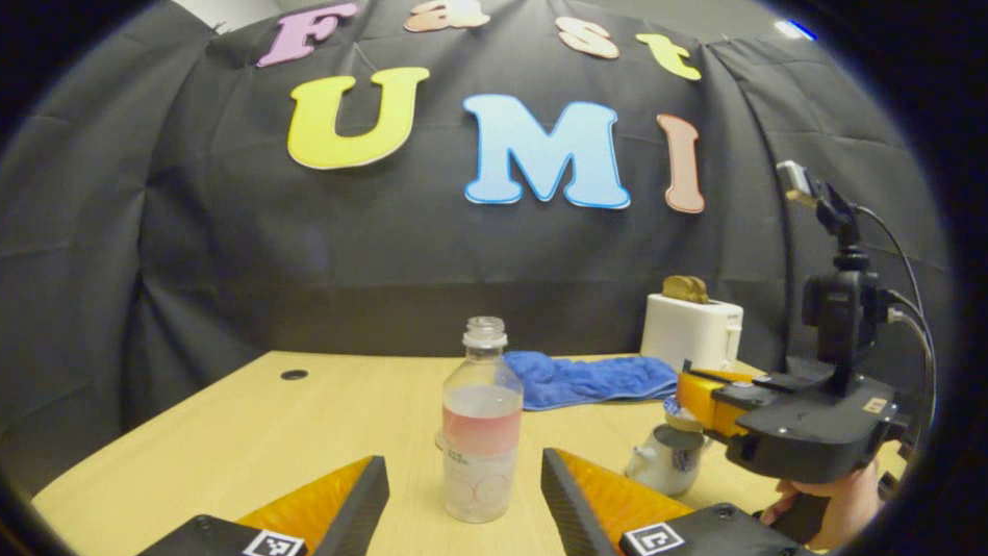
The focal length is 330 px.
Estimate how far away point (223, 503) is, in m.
0.24
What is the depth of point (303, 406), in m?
0.51
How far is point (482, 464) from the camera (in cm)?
24.2
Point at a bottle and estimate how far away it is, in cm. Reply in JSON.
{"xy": [481, 433], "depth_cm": 23.5}
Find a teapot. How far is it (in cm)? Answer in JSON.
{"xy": [666, 458], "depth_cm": 25.6}
